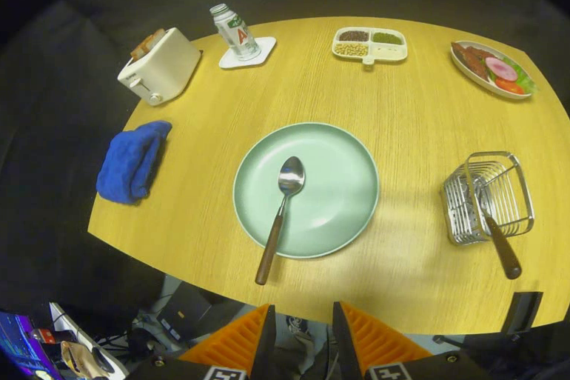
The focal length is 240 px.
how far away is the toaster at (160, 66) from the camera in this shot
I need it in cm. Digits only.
39.5
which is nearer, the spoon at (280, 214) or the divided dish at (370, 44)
spoon
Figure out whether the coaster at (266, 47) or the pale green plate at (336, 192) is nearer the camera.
pale green plate
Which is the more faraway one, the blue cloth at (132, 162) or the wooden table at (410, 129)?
blue cloth
